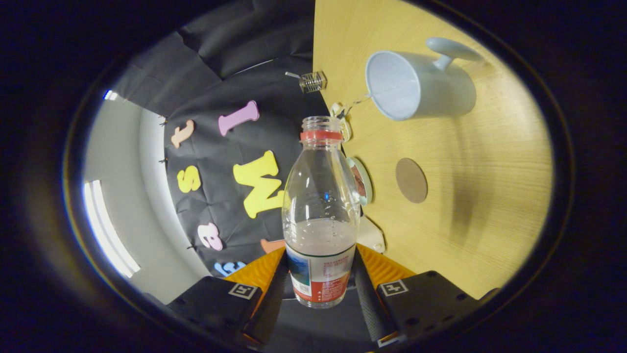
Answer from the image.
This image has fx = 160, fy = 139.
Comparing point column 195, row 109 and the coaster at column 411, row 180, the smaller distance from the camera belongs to the coaster at column 411, row 180.
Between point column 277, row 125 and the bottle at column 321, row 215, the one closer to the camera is the bottle at column 321, row 215.
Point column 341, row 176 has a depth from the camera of 10.8 cm.
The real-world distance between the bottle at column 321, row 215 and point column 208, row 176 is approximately 104.9 cm.
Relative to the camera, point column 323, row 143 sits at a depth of 10.7 cm.
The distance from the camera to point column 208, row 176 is 86.6 cm.
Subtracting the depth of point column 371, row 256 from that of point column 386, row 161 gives 23.2 cm.
